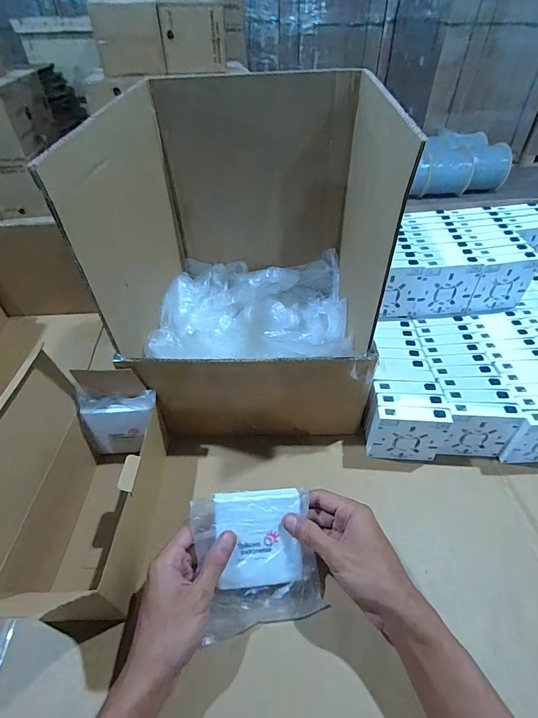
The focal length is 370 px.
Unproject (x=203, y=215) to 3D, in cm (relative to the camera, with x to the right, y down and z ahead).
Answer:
(-10.7, -23.5, 60.4)

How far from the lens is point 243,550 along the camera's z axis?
14.22 inches

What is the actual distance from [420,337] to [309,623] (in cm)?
39.0

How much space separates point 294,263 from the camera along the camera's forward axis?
2.163 feet

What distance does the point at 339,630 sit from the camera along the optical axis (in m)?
0.360

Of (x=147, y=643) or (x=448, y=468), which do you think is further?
(x=448, y=468)

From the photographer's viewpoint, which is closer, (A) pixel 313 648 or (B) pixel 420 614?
(B) pixel 420 614

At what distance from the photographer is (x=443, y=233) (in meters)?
0.581

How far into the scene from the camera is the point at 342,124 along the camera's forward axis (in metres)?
0.512

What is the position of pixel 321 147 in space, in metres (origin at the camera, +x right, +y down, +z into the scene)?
(0.076, -0.307, 0.535)

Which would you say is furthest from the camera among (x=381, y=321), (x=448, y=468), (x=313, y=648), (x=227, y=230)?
(x=227, y=230)

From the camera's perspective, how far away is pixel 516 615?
1.217ft

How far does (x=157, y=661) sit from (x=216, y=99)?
0.625 meters

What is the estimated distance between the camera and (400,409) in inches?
17.79

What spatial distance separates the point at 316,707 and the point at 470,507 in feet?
0.886

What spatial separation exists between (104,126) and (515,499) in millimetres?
628

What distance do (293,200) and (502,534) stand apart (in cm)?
53.8

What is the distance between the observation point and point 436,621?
0.965ft

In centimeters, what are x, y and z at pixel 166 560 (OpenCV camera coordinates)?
(-9.5, 18.6, 34.1)

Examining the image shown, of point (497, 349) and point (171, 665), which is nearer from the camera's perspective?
point (171, 665)

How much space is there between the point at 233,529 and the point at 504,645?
0.927ft

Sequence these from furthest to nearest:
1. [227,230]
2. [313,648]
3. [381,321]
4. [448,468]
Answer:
[227,230]
[381,321]
[448,468]
[313,648]

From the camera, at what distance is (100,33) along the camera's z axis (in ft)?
6.750
